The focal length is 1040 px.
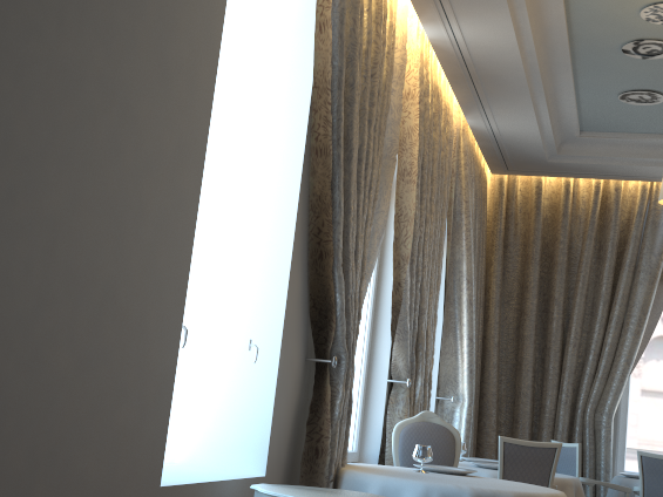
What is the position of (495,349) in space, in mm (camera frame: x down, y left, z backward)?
(1138, -1844, -11715)

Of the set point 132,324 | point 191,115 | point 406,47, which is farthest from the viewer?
point 406,47

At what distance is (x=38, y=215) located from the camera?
3.31m

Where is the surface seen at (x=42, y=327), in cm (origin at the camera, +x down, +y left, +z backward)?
(26, 94, -338)

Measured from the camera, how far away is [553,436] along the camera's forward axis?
11403 millimetres

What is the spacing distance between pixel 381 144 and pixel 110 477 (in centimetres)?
379

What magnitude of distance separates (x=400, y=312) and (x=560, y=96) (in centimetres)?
292

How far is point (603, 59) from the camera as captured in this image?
8.77 meters

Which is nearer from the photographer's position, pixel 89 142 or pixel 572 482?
pixel 89 142

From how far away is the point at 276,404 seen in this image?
5.75 meters

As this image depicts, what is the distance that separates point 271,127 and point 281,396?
1542 mm

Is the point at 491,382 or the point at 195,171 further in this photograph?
the point at 491,382

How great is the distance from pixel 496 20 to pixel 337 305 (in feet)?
8.84

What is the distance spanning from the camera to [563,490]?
27.4ft

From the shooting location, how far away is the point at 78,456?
3665 millimetres

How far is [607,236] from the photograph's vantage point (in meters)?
11.7

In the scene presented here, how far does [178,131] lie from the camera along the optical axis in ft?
14.0

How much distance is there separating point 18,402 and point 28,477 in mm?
270

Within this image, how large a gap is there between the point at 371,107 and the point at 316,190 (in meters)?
0.96

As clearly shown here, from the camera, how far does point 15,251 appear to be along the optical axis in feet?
10.5

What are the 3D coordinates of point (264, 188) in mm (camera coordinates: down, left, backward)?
(-347, 383, -5947)

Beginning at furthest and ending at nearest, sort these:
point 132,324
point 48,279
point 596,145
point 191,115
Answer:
point 596,145
point 191,115
point 132,324
point 48,279

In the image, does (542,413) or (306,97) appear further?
(542,413)
